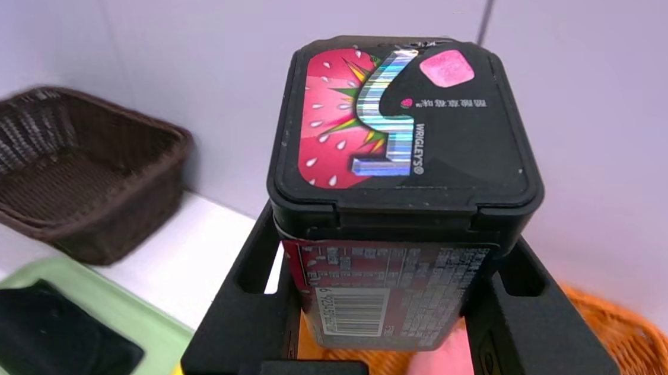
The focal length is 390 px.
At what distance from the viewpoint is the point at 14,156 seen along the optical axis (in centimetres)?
54.2

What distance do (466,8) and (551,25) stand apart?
0.05m

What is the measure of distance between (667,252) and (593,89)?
143 millimetres

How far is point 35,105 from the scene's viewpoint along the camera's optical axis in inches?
21.54

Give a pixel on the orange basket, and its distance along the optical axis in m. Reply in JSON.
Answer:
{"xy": [641, 343], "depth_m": 0.300}

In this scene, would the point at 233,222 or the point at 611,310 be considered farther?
the point at 233,222

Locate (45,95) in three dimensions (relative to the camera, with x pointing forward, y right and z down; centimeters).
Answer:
(55.4, -40.9, -13.1)

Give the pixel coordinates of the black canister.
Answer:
(401,183)

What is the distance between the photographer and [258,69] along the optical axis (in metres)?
0.37

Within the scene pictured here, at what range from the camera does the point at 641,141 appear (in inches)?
9.80

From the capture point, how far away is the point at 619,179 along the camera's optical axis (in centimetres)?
26.8

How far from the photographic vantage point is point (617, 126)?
0.25 m

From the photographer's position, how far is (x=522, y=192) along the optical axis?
0.208 ft

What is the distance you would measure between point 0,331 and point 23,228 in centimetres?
9.0

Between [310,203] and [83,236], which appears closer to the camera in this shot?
[310,203]

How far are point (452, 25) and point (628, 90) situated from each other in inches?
4.68

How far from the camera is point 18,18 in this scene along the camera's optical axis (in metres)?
0.52

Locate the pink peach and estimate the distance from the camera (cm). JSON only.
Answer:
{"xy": [439, 369], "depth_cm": 26.5}

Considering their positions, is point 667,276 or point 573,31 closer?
point 573,31

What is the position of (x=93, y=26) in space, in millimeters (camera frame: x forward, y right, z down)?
(456, -281, -188)
